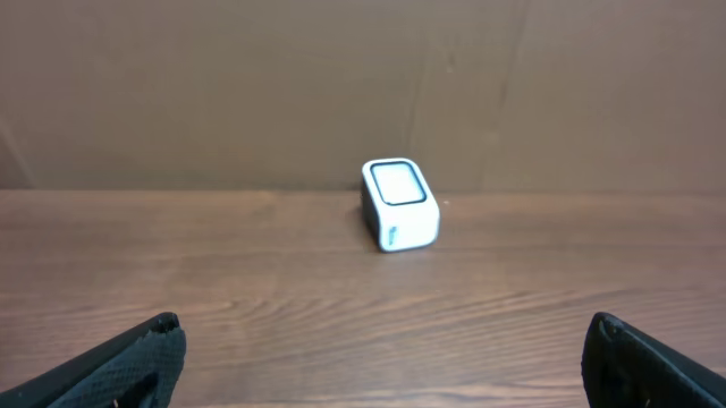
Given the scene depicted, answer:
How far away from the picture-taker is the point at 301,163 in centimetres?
63.7

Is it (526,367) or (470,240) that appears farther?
(470,240)

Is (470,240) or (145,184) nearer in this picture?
(470,240)

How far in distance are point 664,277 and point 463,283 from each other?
306 mm

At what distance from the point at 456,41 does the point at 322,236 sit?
1.148ft

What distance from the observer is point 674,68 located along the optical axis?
1.972 ft

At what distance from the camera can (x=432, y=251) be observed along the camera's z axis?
1.756 feet

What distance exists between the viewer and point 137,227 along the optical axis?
0.53 m

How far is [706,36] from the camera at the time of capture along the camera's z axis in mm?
577

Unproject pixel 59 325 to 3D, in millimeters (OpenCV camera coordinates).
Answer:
(-318, 127, 381)

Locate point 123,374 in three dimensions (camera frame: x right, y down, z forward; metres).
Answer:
(-0.048, 0.034, 0.073)

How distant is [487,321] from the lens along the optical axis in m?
0.43

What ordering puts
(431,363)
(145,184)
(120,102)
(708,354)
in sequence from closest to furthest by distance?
(431,363), (708,354), (120,102), (145,184)

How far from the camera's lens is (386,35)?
0.53m

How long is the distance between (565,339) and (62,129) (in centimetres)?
77.8

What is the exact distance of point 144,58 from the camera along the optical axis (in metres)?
0.53

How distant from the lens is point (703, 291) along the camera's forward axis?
506 mm

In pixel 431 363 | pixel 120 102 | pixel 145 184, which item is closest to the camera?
pixel 431 363

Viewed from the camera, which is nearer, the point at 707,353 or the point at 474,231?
the point at 707,353

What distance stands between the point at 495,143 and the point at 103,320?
61.3 cm

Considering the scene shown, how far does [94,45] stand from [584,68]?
740mm

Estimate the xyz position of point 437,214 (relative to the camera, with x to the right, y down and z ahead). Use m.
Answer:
(0.104, 0.014, 0.521)

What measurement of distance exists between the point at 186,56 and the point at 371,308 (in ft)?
1.45
